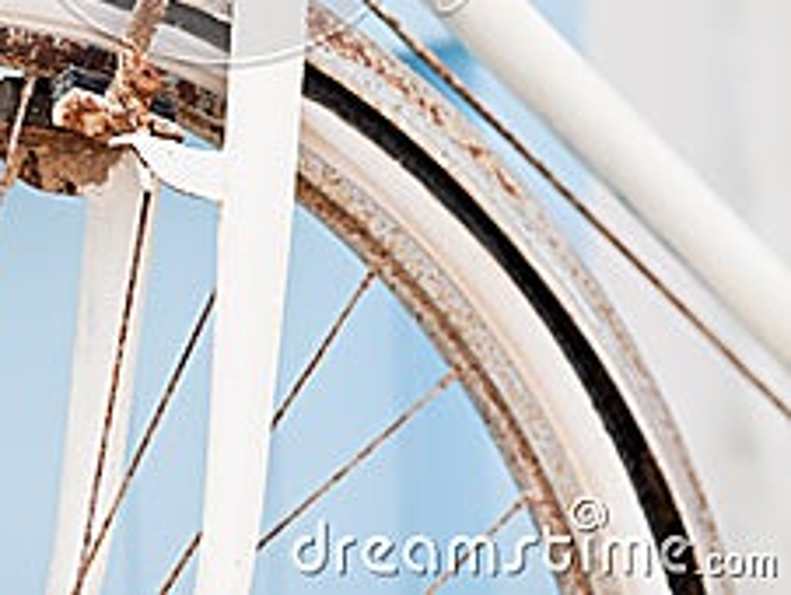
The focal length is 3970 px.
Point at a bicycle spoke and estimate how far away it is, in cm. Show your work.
Location: (358, 456)
Endpoints: (260, 547), (453, 372)
Apparent size = sqrt((453 - 260)**2 + (547 - 372)**2) = 261 px
Physical size ~ 10.2 cm
Depth = focal length * physical size / apparent size = 3970 * 10.2 / 261 = 155.1 cm
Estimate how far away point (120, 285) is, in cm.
145.8
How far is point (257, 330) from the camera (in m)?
1.44
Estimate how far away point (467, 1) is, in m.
1.56
